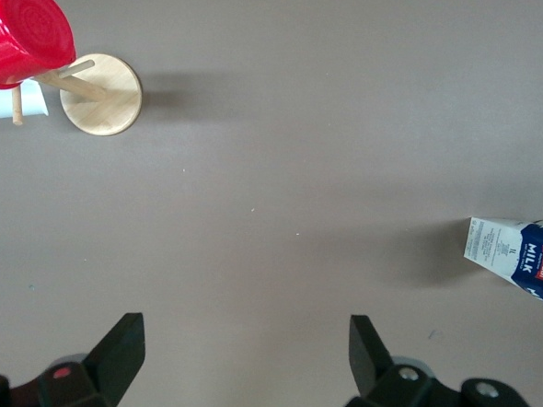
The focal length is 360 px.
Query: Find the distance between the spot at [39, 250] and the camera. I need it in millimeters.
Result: Its depth is about 599 mm.
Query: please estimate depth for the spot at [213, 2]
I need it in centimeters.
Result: About 54.8 cm.
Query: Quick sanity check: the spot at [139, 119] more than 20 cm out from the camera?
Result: Yes.
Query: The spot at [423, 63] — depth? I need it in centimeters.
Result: About 56.6 cm.
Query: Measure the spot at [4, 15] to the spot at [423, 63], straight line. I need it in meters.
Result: Just about 0.543 m.
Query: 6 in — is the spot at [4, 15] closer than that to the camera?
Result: No.
